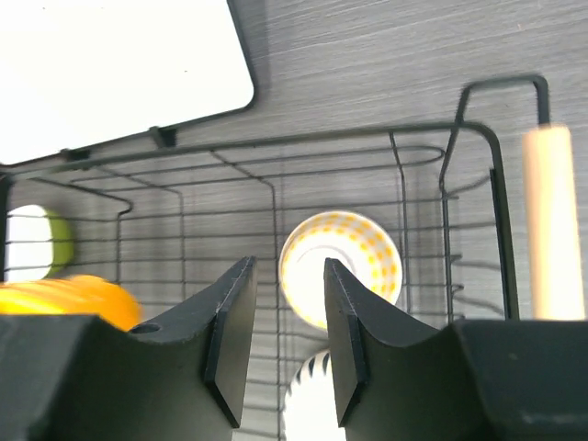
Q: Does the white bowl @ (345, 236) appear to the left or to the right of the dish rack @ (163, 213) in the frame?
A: right
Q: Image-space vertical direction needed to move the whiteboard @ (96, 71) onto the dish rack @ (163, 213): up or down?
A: down
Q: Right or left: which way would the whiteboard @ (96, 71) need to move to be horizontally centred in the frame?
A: right
